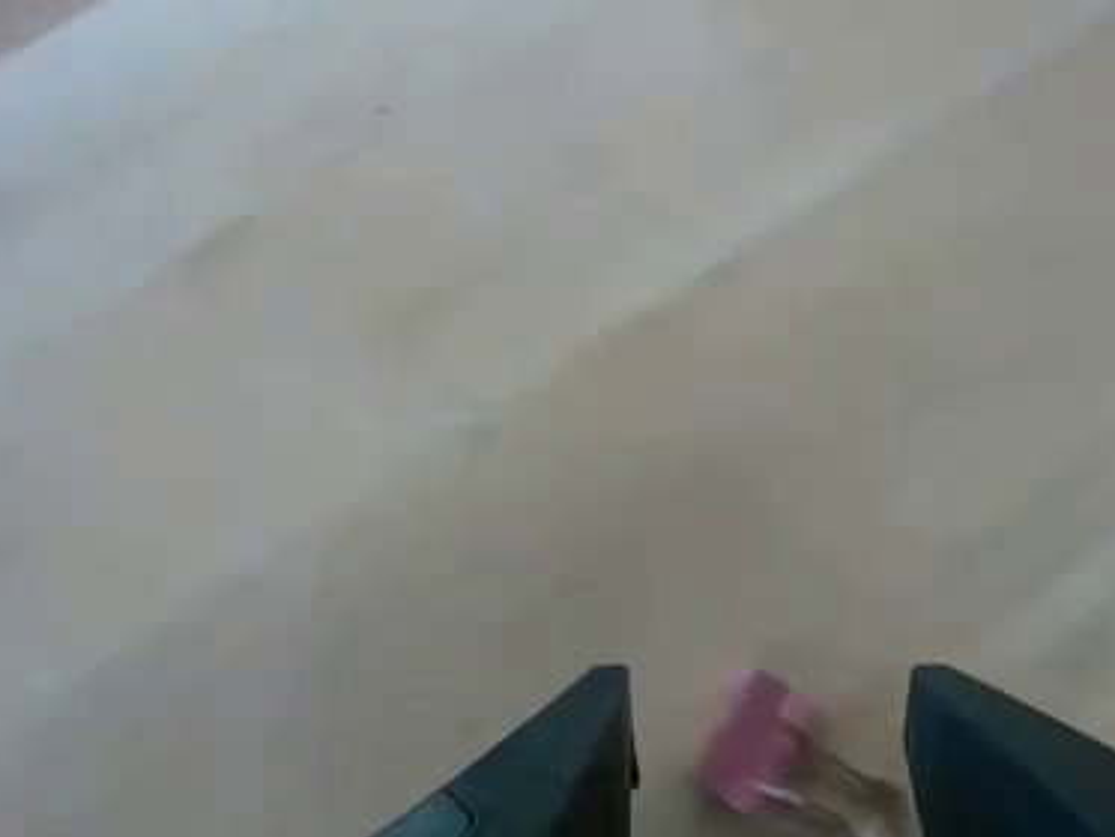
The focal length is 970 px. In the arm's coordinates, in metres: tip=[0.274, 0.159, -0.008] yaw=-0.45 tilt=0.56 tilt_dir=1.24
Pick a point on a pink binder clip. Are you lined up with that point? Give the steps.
Pink binder clip: at (760, 748)
Spot straight below the gripper: (788, 717)
Offset right in the picture ≈ -0.003 m
Offset up in the picture ≈ -0.004 m
Picture right, in the arm's axes = (cos(yaw), sin(yaw)) = (cos(-0.45), sin(-0.45)) = (0.900, -0.435)
Picture up, in the arm's axes = (-sin(yaw), cos(yaw)) = (0.435, 0.900)
Move = offset right × picture right + offset up × picture up = -0.003 × (0.900, -0.435) + (-0.004) × (0.435, 0.900) = (-0.004, -0.002) m
Goal = tip + move = (0.274, 0.159) + (-0.004, -0.002) = (0.270, 0.157) m
Length of the move = √((-0.004)² + (-0.002)²) = 0.004 m
Lined up (within 0.02 m)? 0.004 < 0.02, so yes
